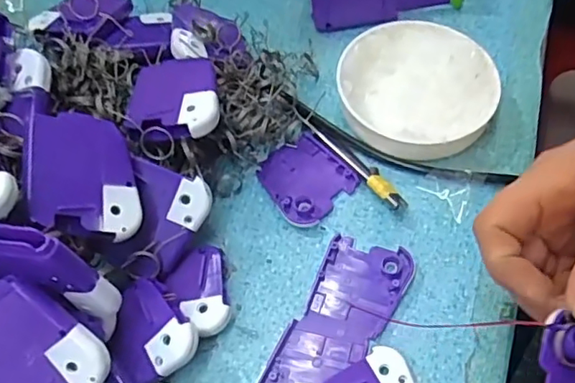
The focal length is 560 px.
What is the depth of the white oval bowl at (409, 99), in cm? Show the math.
Endpoints: (336, 88), (501, 88)
Physical size ≈ 11.1 cm
Apparent size = 501 - 336 = 165 px
Depth = focal length × physical size / apparent size = 560 × 11.1 / 165 = 37.7 cm
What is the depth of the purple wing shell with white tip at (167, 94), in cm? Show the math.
Endpoints: (126, 107), (220, 107)
Physical size ≈ 5.5 cm
Apparent size = 220 - 126 = 94 px
Depth = focal length × physical size / apparent size = 560 × 5.5 / 94 = 32.8 cm
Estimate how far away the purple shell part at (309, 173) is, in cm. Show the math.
Endpoints: (276, 149), (332, 211)
Physical size ≈ 5.4 cm
Apparent size = √((332 - 276)² + (211 - 149)²) = 84 px
Depth = focal length × physical size / apparent size = 560 × 5.4 / 84 = 36.0 cm
